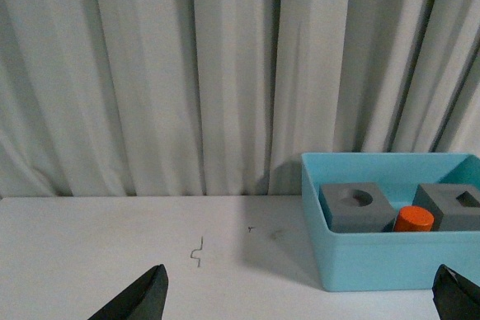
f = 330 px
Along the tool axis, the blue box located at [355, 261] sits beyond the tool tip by 23.4 centimeters.
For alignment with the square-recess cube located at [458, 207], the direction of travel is right.
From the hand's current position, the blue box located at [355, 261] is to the right.
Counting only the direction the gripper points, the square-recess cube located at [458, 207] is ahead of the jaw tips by 31.7 centimeters.
